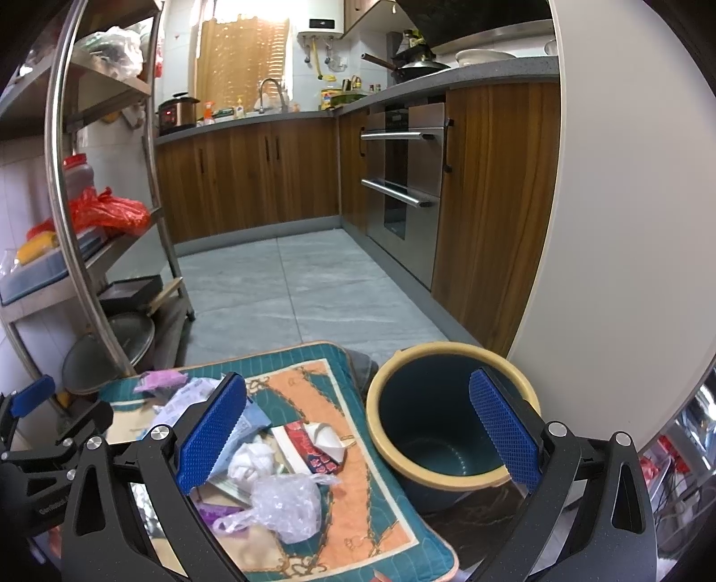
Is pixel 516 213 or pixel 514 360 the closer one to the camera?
pixel 514 360

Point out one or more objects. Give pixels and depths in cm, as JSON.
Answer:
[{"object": "steel oven", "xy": [403, 179], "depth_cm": 90.8}, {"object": "bin", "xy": [381, 430], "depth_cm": 31.6}, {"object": "grey tiled floor", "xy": [304, 287], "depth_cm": 115.7}]

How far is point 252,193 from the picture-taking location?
4.918 ft

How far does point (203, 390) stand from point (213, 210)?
1469 mm

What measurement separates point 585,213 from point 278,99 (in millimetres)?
2141

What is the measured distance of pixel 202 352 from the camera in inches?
31.60

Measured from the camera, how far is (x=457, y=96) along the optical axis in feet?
1.741

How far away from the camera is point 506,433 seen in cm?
7.4

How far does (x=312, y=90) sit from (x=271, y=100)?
13.00 inches

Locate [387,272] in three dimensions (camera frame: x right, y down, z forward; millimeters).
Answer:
(128, -105, 1236)

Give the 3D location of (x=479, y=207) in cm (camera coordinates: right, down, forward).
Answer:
(28.7, -21.2, 59.0)

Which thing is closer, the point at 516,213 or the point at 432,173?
the point at 516,213

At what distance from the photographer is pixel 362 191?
1.306 m

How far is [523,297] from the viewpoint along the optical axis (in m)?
0.514

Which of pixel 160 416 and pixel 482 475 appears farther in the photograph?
pixel 160 416

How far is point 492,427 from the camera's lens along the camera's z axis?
8.5cm

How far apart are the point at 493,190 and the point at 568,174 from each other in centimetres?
28.2

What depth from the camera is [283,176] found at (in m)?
1.513
